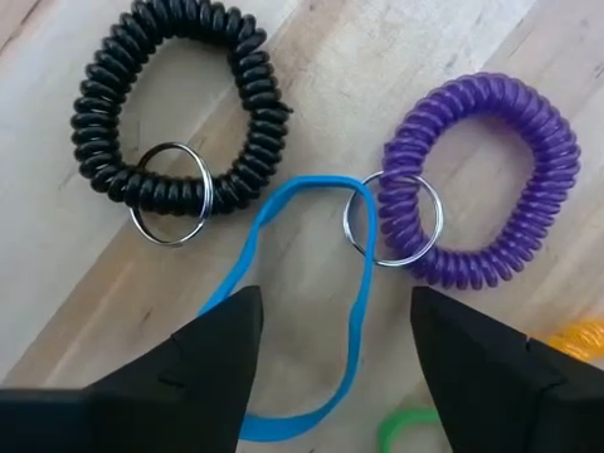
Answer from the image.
The surface at (292, 30) sits 9.6 cm from the camera.
Measured from the camera, the surface at (259, 147) is 9.2 cm away.
From the surface at (292, 30) to the surface at (214, 230) it is 5.1 cm.
The camera is separated from the surface at (295, 273) by 10.4 cm.
Seen from the camera, the surface at (272, 326) lies at a depth of 10.5 cm.
